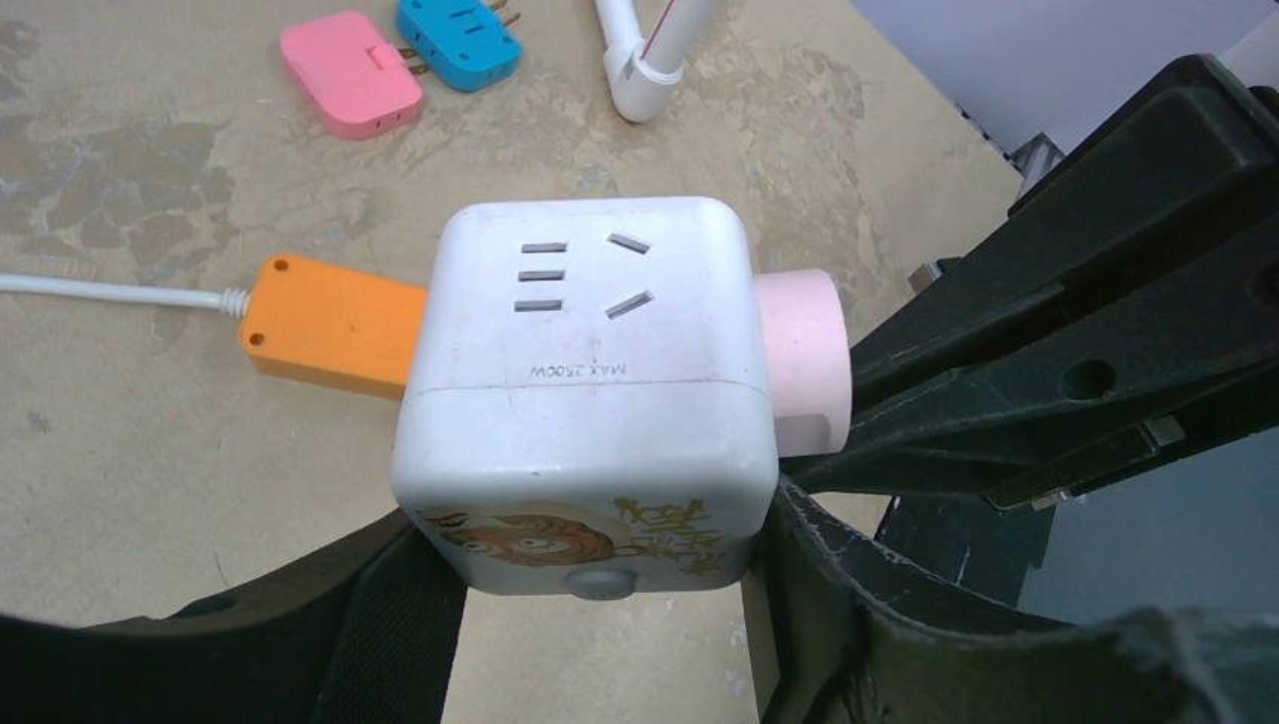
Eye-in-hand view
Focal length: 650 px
Q: Of the white cube adapter and the orange plastic power strip, which lies nearer to the camera?
A: white cube adapter
Q: Can you estimate how wide the white cube adapter actually is in centimetres? Leave out the unit.
A: 7.6
